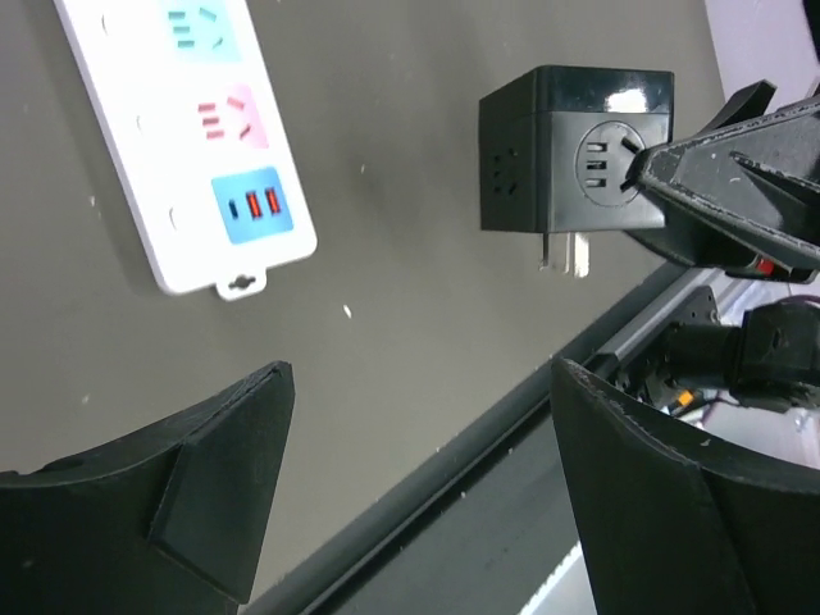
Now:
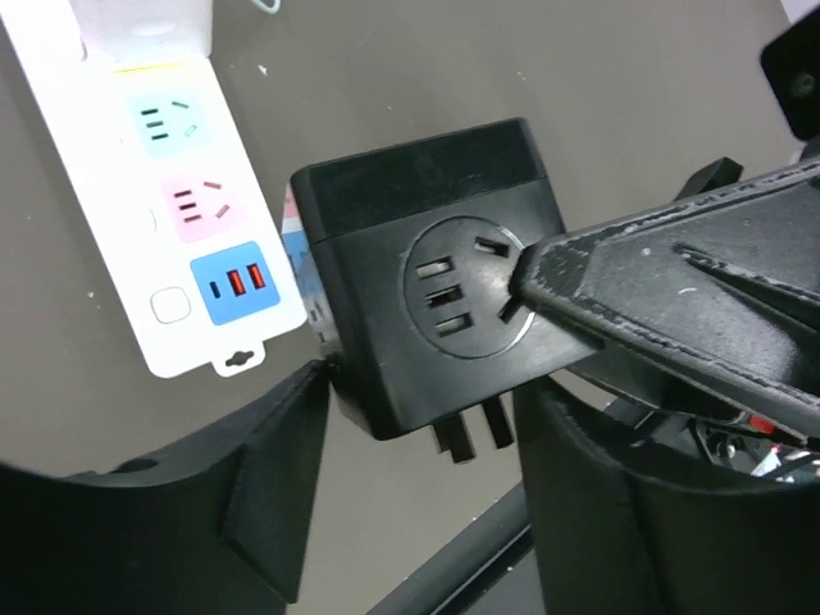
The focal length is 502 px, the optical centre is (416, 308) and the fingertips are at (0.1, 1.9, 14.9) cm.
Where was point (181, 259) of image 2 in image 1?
[202, 174]
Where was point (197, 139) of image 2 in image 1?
[223, 53]
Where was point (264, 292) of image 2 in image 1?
[279, 218]
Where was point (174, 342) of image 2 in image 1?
[190, 256]
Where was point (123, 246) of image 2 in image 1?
[145, 152]
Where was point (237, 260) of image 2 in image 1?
[256, 183]
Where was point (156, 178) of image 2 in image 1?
[181, 87]
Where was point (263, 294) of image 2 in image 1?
[277, 219]
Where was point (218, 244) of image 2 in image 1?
[239, 164]
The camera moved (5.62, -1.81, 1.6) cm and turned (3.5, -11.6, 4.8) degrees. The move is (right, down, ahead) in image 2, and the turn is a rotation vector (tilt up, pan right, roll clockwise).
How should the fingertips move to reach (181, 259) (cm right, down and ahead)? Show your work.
Same point in image 1: (202, 174)
Lens distortion: small
Without the rotation = (202, 174) rotated by (-3.5, 11.6, -4.8) degrees = (308, 227)
Disparity in x = 308 - 181 = 127 px
Pixels from centre = 308 - 416 = -108 px
Depth = (focal length * move right - pixels from centre * move ahead) / disparity = (502 * 5.62 - (-108) * 1.6) / 127 = (2821.24 - (-172.8)) / 127 = 2994.04 / 127 = 23.6 cm
Right of the camera = (x - centre x) * depth / focal length = (181 - 416) * 23.6 / 502 = -11.0 cm
Down from the camera = (y - centre y) * depth / focal length = (259 - 308) * 23.6 / 502 = -2.3 cm
Offset = (right, down, depth) - fingertips = (-11.0, -2.3, 23.6) - (0.1, 1.9, 14.9) = (-11.1, -4.2, 8.7) cm
Is that point where the fingertips would close? no
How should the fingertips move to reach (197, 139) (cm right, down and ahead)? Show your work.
Same point in image 1: (223, 53)
Lens distortion: small
Without the rotation = (223, 53) rotated by (-3.5, 11.6, -4.8) degrees = (319, 115)
Disparity in x = 319 - 197 = 122 px
Pixels from centre = 319 - 416 = -97 px
Depth = (focal length * move right - pixels from centre * move ahead) / disparity = (502 * 5.62 - (-97) * 1.6) / 122 = (2821.24 - (-155.2)) / 122 = 2976.44 / 122 = 24.4 cm
Right of the camera = (x - centre x) * depth / focal length = (197 - 416) * 24.4 / 502 = -10.6 cm
Down from the camera = (y - centre y) * depth / focal length = (139 - 308) * 24.4 / 502 = -8.2 cm
Offset = (right, down, depth) - fingertips = (-10.6, -8.2, 24.4) - (0.1, 1.9, 14.9) = (-10.7, -10.1, 9.5) cm
Is that point where the fingertips would close? no
